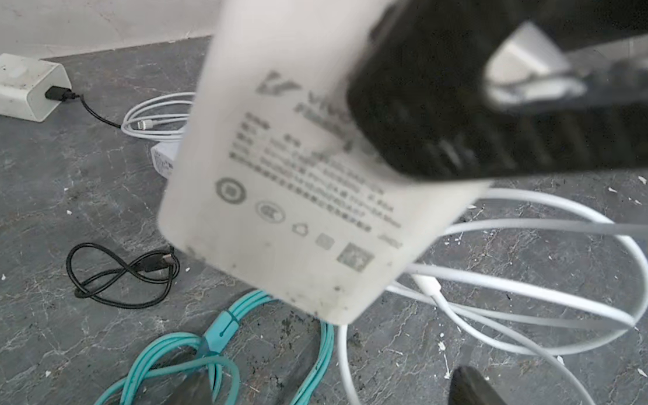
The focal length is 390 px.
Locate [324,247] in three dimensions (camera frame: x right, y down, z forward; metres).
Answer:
(0.000, 0.007, 0.068)

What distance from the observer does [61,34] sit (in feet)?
1.467

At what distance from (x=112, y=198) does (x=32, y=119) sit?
0.123m

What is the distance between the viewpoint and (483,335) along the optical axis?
287 mm

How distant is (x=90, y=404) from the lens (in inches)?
9.42

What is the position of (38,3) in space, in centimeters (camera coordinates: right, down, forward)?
(-30.7, -20.2, 41.6)

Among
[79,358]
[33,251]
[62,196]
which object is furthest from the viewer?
[62,196]

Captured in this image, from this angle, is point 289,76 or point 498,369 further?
point 498,369

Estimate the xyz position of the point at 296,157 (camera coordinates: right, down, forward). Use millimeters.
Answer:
(-4, -6, 58)

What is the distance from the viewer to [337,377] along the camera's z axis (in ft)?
0.854

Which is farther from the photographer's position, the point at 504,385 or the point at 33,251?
the point at 33,251

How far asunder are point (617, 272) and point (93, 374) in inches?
15.77

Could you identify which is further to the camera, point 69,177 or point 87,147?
point 87,147

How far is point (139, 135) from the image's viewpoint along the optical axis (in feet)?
1.201

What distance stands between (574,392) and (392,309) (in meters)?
0.130

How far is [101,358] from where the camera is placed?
0.835 ft

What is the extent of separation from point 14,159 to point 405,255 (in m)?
0.394

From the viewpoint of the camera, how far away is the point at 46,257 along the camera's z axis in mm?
290

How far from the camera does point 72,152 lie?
1.153ft

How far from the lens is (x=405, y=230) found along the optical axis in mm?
63

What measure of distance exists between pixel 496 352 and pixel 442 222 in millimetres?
260

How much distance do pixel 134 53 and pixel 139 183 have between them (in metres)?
0.194

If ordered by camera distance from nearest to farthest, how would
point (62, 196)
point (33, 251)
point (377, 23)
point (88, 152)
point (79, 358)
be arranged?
point (377, 23) < point (79, 358) < point (33, 251) < point (62, 196) < point (88, 152)
